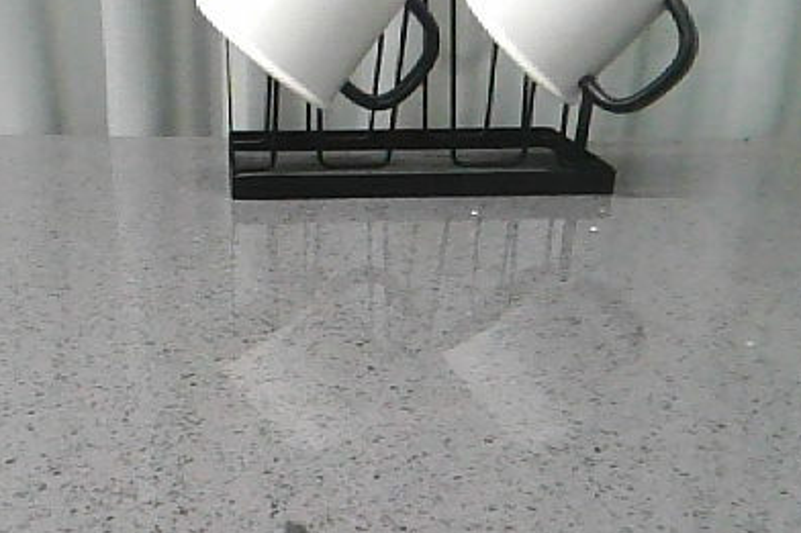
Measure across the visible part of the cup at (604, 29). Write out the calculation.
Actual span ≈ 11.0 cm
Edges: (487, 29), (695, 29)
Apparent span = 695 - 487 = 208 px
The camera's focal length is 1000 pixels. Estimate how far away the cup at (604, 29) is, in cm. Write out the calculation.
Distance from the camera = focal length × actual span / apparent span = 1000 × 11.0 / 208 = 52.9 cm
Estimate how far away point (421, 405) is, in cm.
34.6
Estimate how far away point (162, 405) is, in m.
0.346
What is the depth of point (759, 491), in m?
0.296
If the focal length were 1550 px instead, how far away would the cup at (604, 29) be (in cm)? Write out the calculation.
Distance from the camera = focal length × actual span / apparent span = 1550 × 11.0 / 208 = 82.0 cm
